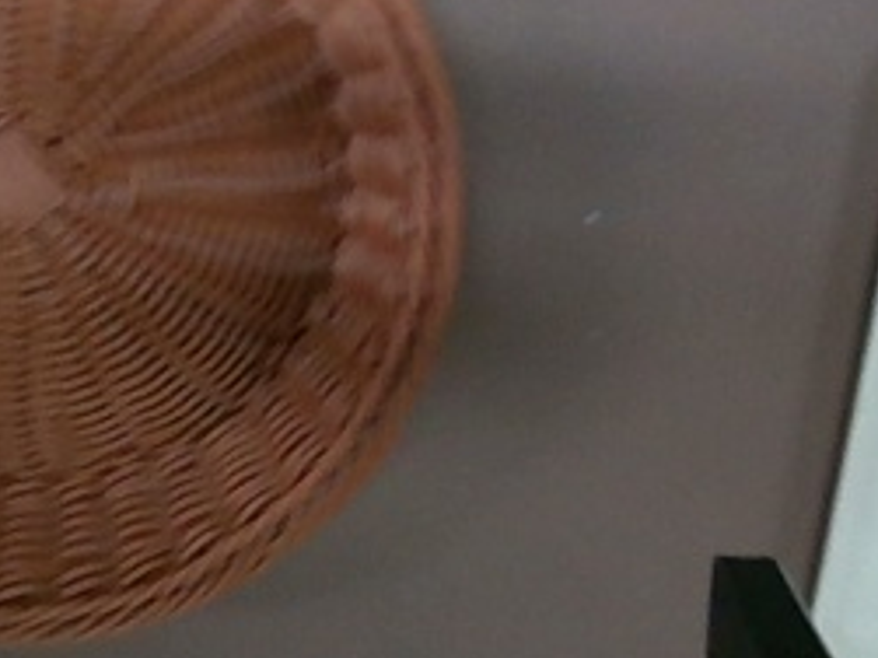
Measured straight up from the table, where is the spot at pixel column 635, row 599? It's 0 mm up.
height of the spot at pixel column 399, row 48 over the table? Its height is 58 mm.
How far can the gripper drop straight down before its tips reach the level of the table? The drop is 307 mm.
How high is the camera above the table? The camera is at 456 mm.
